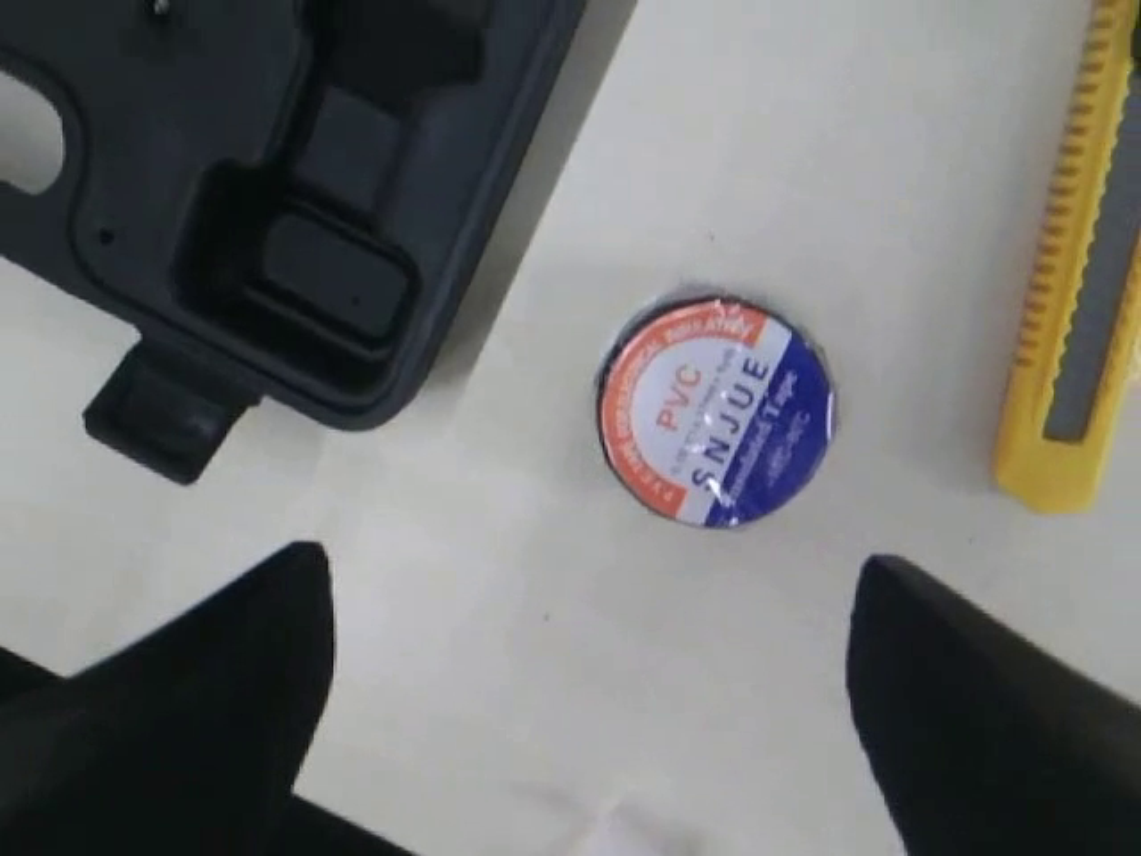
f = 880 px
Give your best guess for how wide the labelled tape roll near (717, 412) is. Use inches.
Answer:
It's about 2.1 inches across.
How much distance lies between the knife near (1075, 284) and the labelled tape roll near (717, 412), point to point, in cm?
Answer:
7.9 centimeters
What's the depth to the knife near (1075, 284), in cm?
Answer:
Depth: 18.6 centimeters.
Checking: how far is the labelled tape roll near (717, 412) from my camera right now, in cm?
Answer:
That's 19.8 centimeters.
